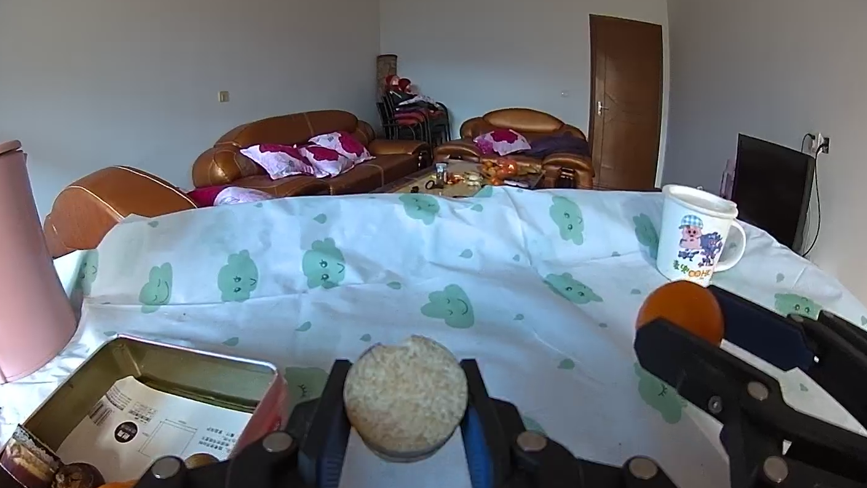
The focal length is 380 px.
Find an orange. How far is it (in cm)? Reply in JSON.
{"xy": [682, 317], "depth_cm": 10.1}
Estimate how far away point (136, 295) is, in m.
0.333
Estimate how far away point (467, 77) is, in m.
3.977
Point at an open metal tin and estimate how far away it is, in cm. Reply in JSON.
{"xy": [127, 366], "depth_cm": 21.6}
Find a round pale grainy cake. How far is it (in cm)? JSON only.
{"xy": [405, 397], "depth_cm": 9.5}
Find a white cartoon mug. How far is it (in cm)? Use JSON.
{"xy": [696, 243], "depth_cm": 31.2}
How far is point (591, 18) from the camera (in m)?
3.140
